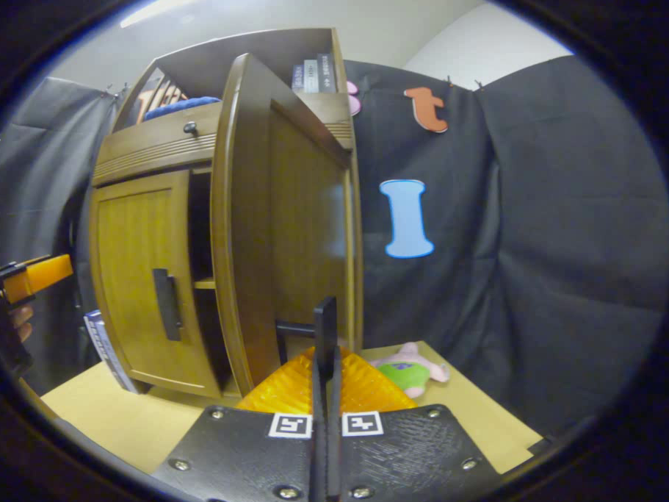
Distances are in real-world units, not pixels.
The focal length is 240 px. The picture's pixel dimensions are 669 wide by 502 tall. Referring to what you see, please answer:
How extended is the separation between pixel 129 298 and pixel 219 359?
0.253m

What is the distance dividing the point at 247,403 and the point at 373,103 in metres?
1.090

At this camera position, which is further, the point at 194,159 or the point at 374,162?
the point at 374,162

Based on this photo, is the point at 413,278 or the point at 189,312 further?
the point at 413,278

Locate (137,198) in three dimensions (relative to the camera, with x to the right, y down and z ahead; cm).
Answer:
(-37.8, -11.8, 32.6)

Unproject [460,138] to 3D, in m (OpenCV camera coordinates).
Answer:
(0.581, -0.582, 0.856)

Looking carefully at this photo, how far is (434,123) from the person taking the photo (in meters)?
0.844

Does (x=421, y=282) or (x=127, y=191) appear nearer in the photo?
(x=127, y=191)

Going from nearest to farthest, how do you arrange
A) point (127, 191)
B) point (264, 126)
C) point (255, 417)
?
point (255, 417) < point (264, 126) < point (127, 191)

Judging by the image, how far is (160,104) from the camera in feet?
1.588

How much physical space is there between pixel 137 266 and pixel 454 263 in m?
1.004

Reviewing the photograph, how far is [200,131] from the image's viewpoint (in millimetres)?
335

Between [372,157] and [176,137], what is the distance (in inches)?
26.71

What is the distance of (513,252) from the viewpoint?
79.1 centimetres

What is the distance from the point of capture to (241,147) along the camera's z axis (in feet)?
0.400

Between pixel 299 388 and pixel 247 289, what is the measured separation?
7.1 centimetres

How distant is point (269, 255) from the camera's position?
0.502 feet

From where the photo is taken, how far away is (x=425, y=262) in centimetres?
84.4

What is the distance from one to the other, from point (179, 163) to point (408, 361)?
2.405 feet

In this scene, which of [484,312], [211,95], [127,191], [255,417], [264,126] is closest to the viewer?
[255,417]

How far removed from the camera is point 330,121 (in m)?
0.366

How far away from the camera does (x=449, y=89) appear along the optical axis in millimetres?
856

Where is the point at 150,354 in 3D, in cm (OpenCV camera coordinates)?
(-40.0, 25.9, 35.1)
